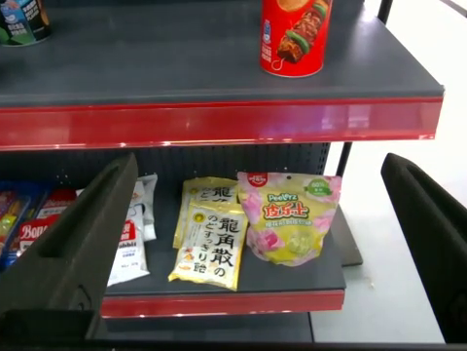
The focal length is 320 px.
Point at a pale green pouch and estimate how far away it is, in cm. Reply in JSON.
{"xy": [298, 219], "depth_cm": 57.5}
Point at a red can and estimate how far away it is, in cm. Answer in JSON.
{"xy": [294, 36], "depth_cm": 28.2}
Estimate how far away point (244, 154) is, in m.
0.762
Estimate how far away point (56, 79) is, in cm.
32.9
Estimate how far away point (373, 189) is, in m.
1.516
